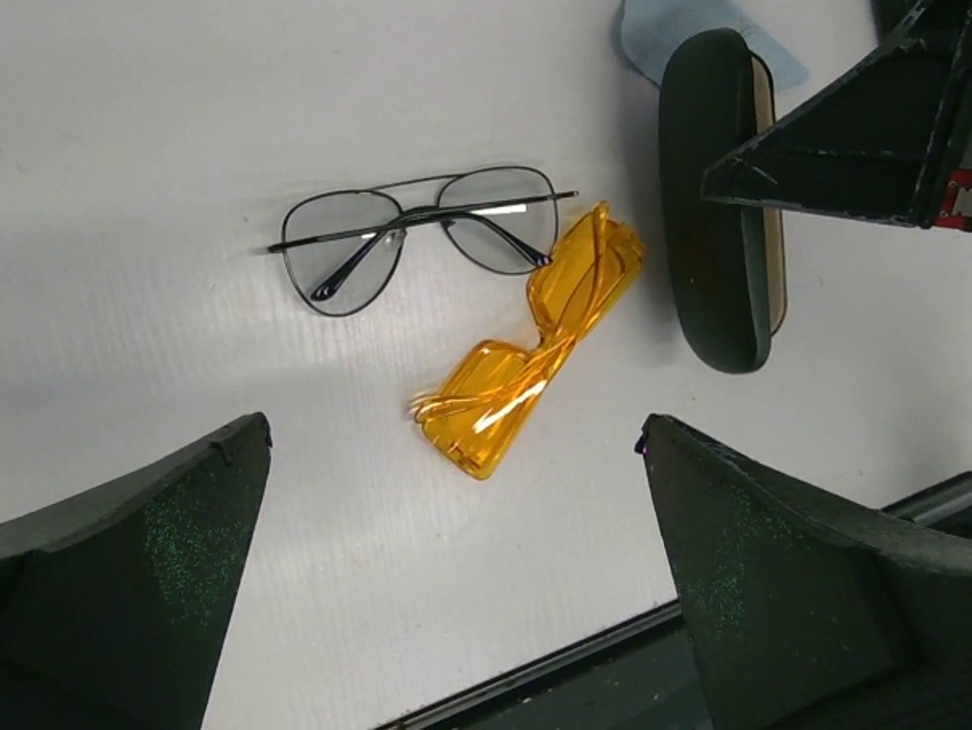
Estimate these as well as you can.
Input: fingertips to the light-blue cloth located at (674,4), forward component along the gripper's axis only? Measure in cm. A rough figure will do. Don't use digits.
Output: twenty-eight centimetres
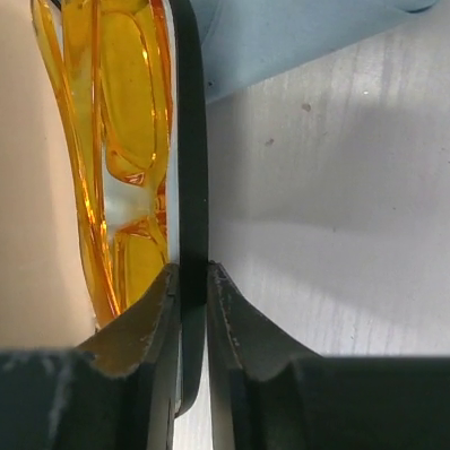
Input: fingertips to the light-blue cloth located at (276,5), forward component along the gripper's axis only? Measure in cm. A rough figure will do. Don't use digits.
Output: five centimetres
